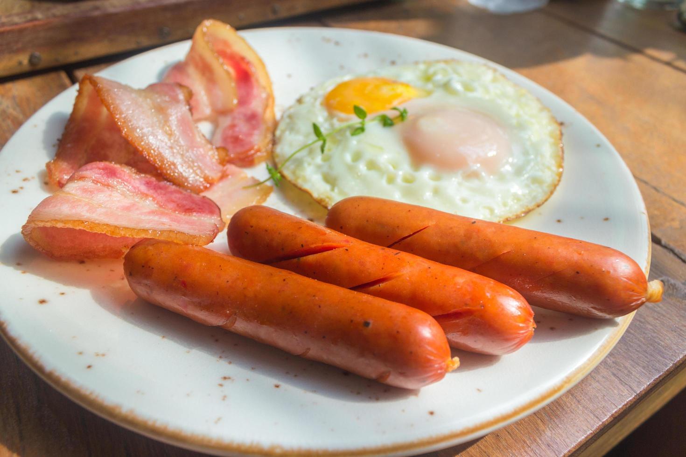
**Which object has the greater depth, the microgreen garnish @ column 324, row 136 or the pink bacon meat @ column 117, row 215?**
The microgreen garnish

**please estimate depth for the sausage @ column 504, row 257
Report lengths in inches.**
About 9.9 inches

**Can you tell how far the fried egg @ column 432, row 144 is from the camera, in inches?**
About 12.3 inches

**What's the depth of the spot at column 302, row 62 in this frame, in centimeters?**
About 37.9 centimeters

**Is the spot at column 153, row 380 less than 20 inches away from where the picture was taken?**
Yes

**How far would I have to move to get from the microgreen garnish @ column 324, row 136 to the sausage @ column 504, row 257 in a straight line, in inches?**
About 4.1 inches

